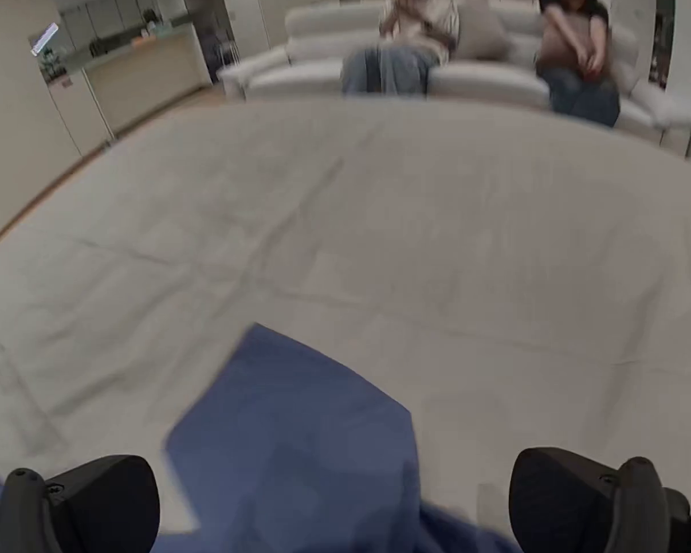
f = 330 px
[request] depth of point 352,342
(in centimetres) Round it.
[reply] 22 centimetres
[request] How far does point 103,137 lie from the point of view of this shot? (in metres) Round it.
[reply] 2.52 metres
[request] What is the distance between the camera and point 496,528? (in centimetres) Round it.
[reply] 12 centimetres
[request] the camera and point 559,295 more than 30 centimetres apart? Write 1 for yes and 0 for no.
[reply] 0
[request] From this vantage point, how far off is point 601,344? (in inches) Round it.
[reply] 8 inches
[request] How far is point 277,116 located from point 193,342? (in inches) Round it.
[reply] 23 inches
